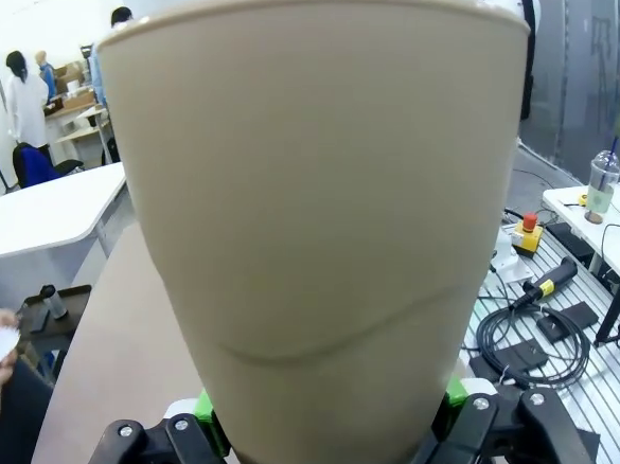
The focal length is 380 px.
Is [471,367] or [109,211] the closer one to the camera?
[471,367]

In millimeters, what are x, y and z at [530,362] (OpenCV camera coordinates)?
(403, 234, 589)

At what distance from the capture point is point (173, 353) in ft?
1.707

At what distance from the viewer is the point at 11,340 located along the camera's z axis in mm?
393

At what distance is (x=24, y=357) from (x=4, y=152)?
4.227 meters

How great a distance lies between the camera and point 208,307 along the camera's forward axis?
0.206 ft

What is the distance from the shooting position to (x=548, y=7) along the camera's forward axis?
2506mm

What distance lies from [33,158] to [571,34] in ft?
15.437

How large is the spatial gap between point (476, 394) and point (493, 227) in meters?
0.059

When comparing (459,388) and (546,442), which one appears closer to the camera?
(546,442)

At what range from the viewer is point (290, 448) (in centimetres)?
8.1

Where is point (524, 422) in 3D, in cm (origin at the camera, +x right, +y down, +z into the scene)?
(5.6, 4.9, 8.0)

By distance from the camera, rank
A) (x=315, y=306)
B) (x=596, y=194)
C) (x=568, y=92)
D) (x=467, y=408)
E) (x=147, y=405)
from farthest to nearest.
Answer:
1. (x=568, y=92)
2. (x=596, y=194)
3. (x=147, y=405)
4. (x=467, y=408)
5. (x=315, y=306)

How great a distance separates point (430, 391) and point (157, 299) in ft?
2.066

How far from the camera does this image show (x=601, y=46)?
7.076 ft

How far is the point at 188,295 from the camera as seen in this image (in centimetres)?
6.4

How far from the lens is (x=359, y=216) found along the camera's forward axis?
50 millimetres

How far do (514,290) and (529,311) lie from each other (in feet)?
0.225

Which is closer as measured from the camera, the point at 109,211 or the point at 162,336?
the point at 162,336

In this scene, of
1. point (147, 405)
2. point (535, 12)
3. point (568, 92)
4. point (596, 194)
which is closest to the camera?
point (147, 405)

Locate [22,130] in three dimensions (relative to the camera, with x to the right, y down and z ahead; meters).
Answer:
(-2.842, -1.037, 2.965)

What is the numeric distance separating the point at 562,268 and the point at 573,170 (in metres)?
2.909

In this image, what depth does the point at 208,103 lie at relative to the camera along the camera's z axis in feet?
0.145
